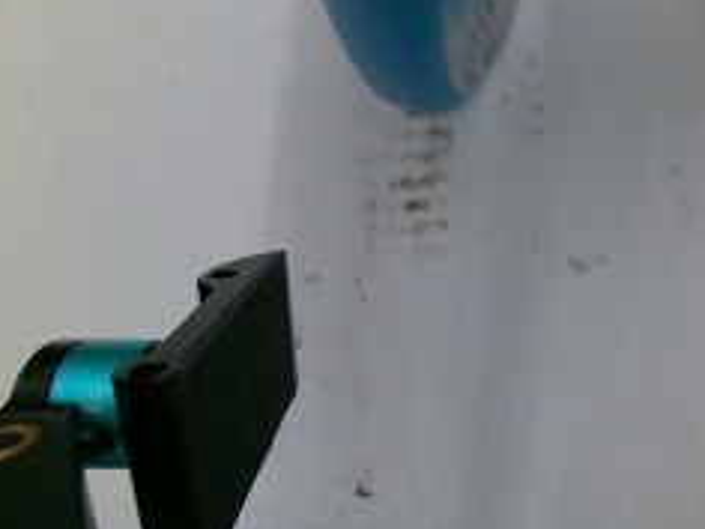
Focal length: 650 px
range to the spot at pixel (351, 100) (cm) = 32
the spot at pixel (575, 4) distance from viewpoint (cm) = 29
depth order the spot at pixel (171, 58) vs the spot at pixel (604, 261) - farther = spot at pixel (171, 58)
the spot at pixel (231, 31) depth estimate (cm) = 34
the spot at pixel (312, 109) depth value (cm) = 33
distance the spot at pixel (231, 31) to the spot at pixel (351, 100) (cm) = 7
